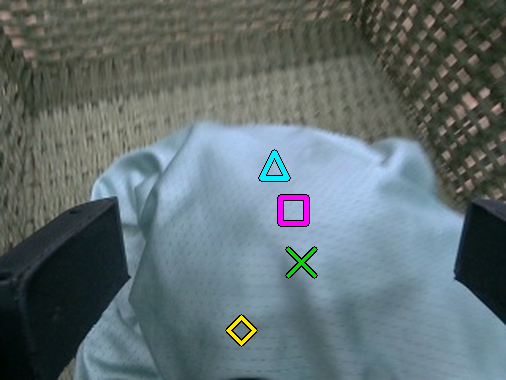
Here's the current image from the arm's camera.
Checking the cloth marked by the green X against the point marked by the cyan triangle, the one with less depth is the cloth marked by the green X.
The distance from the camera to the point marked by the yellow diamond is four inches.
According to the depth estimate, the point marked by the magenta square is five inches from the camera.
